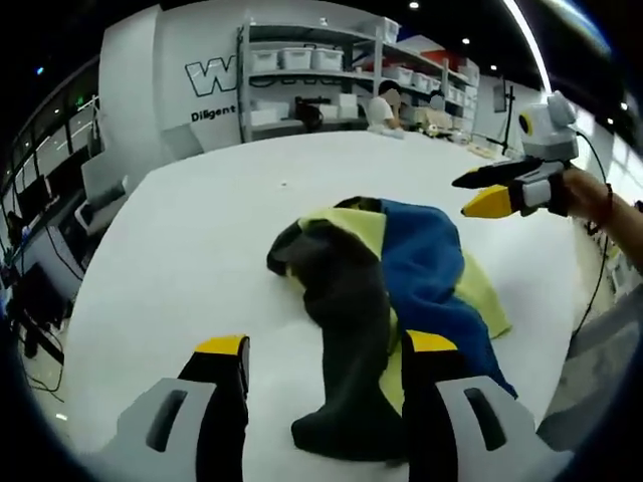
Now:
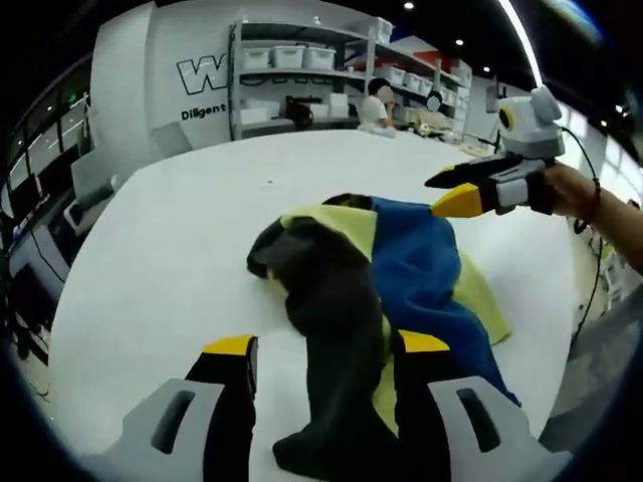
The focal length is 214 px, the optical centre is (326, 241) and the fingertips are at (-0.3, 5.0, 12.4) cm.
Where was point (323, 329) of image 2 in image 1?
[337, 322]
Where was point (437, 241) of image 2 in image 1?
[441, 241]
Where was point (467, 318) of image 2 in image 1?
[468, 313]
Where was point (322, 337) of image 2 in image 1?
[336, 329]
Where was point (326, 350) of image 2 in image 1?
[339, 340]
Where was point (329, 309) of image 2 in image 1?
[343, 303]
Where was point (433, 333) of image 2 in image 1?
[440, 332]
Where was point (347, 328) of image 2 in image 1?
[359, 319]
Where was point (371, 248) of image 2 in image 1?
[380, 248]
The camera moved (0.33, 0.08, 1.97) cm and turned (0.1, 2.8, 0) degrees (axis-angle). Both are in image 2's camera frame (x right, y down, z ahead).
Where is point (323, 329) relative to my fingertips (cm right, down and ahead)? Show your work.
Same point in image 1: (337, 322)
Lens distortion: small
Corrected for the turn = (337, 322) rotated by (-0.1, -2.8, 0) degrees = (327, 322)
Shift in y = 322 - 329 = -7 px, too small to triangulate
Estimated depth ~ 15.2 cm
Right of the camera ~ -0.2 cm
Down from the camera ~ 6.7 cm
From the fingertips = (right, down, depth) - fingertips = (-0.2, 6.7, 15.2) - (-0.3, 5.0, 12.4) = (0.1, 1.7, 2.8) cm
Would closing now pinch that exact spot? no
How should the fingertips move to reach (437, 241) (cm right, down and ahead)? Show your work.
Same point in image 1: (441, 241)
Lens distortion: small
Corrected for the turn = (441, 241) rotated by (-0.1, -2.8, 0) degrees = (428, 241)
Shift in x = 428 - 437 = -9 px, too small to triangulate
Estimated depth ~ 22.1 cm
Right of the camera ~ 12.8 cm
Down from the camera ~ 0.1 cm
From the fingertips = (right, down, depth) - fingertips = (12.8, 0.1, 22.1) - (-0.3, 5.0, 12.4) = (13.1, -4.9, 9.7) cm
Would closing now pinch that exact spot? no
